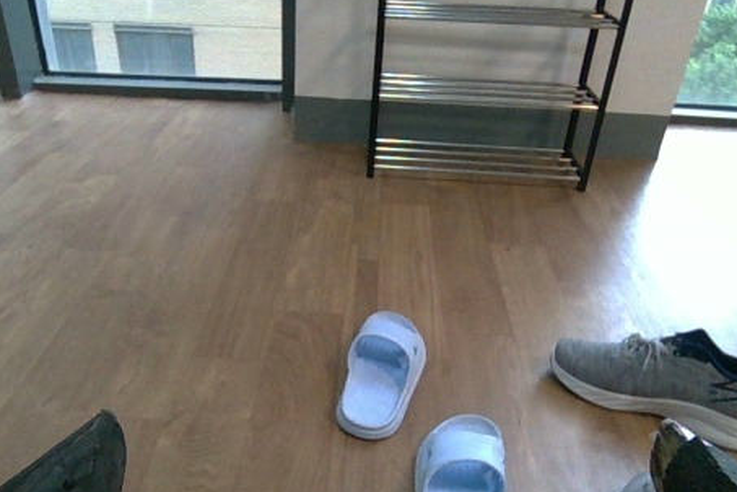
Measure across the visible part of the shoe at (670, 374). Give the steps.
Physical size ≈ 10.8 cm
Edges: (657, 414), (684, 334)
Apparent size = sqrt((684 - 657)^2 + (414 - 334)^2) = 84 px
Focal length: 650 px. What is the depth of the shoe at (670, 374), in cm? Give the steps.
Distance = focal length * physical size / apparent size = 650 * 10.8 / 84 = 83.6 cm
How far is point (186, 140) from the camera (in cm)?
176.8
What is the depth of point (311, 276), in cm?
113.8
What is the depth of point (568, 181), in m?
1.53
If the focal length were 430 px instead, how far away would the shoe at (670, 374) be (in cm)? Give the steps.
Distance = focal length * physical size / apparent size = 430 * 10.8 / 84 = 55.3 cm
